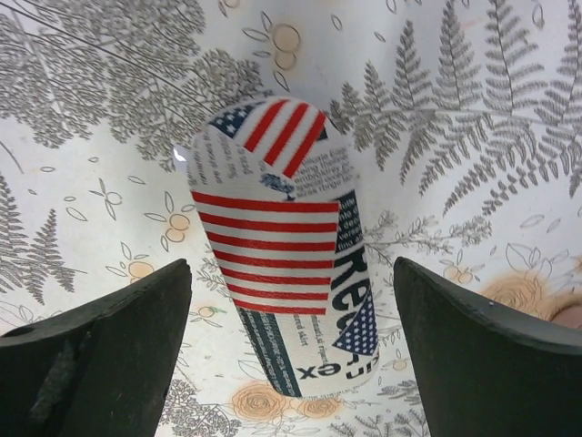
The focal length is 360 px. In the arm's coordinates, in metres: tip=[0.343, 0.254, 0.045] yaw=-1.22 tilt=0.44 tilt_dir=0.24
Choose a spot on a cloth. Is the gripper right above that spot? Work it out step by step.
Cloth: at (453, 97)
Spot straight below the gripper: (290, 268)
Offset right in the image ≈ 0.075 m
Offset up in the image ≈ 0.064 m
Image right, in the arm's axes = (cos(yaw), sin(yaw)) = (cos(-1.22), sin(-1.22)) = (0.344, -0.939)
Image up, in the arm's axes = (-sin(yaw), cos(yaw)) = (0.939, 0.344)
Move = offset right × image right + offset up × image up = 0.075 × (0.344, -0.939) + 0.064 × (0.939, 0.344) = (0.086, -0.048) m
Goal = tip + move = (0.343, 0.254) + (0.086, -0.048) = (0.429, 0.206) m
Length of the move = √(0.086² + (-0.048)²) = 0.098 m
Lined up (within 0.02 m)? 0.098 ≥ 0.02, so no
